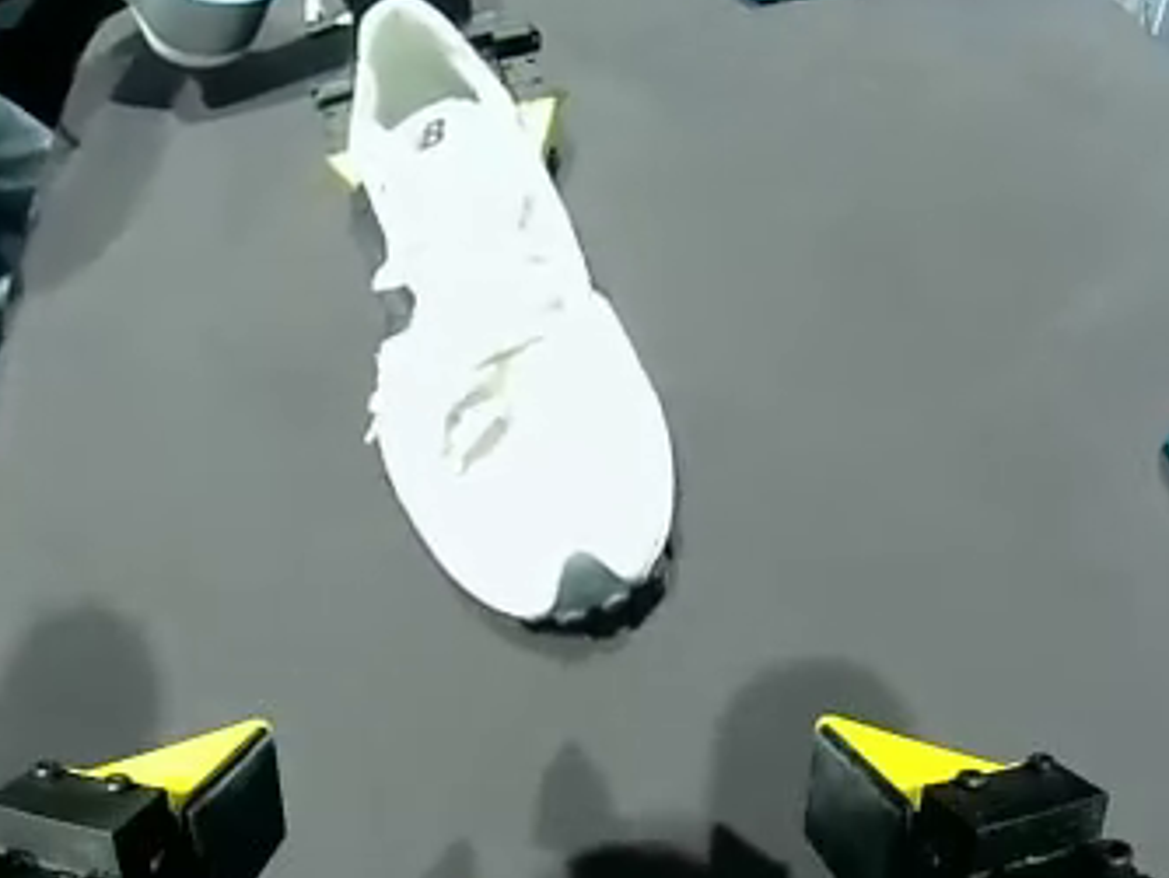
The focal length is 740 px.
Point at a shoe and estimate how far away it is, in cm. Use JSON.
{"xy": [516, 432], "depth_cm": 24.9}
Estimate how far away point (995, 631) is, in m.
0.239
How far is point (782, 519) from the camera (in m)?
0.279
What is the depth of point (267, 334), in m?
0.379
